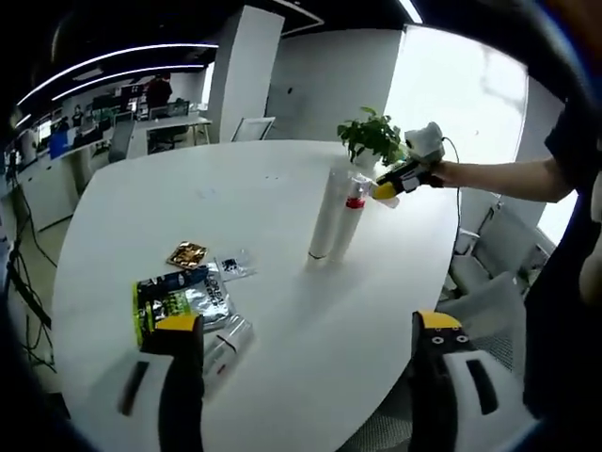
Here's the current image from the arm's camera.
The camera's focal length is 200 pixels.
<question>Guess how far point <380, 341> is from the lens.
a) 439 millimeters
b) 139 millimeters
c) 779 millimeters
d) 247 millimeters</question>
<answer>d) 247 millimeters</answer>
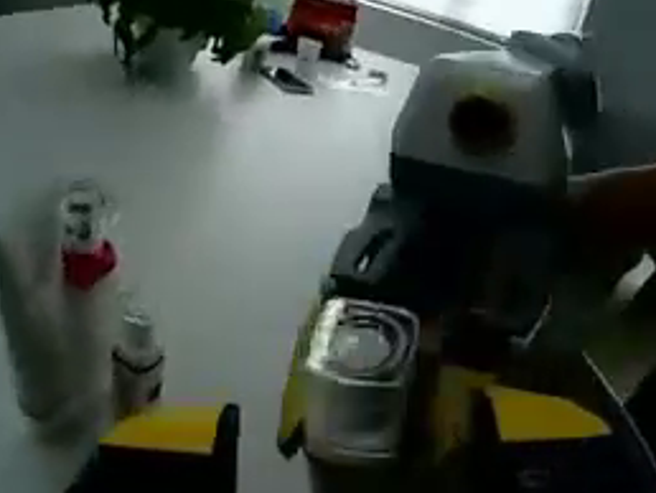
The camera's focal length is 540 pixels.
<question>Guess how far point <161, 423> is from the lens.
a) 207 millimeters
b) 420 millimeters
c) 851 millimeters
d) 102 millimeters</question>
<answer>d) 102 millimeters</answer>
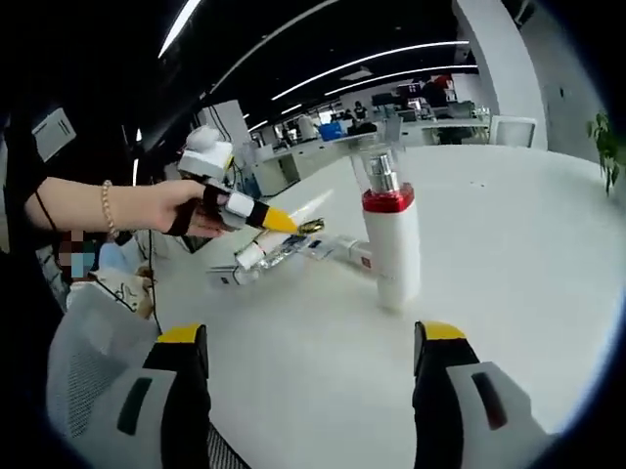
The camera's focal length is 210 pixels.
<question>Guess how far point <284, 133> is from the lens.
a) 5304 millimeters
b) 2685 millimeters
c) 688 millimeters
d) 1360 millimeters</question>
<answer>a) 5304 millimeters</answer>
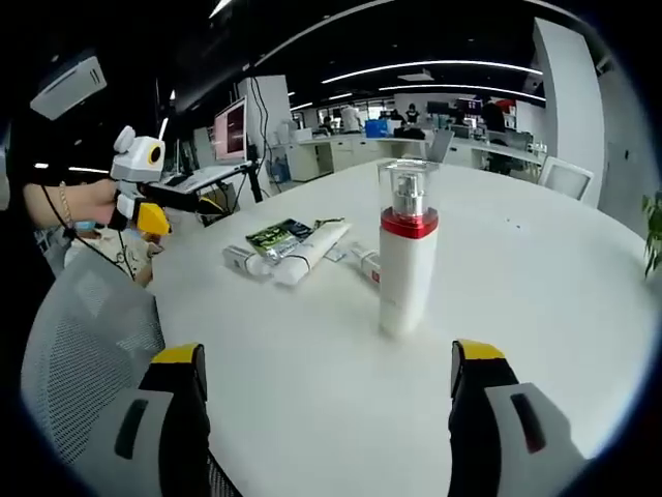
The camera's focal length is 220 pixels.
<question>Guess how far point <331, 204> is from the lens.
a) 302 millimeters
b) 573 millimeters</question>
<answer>b) 573 millimeters</answer>
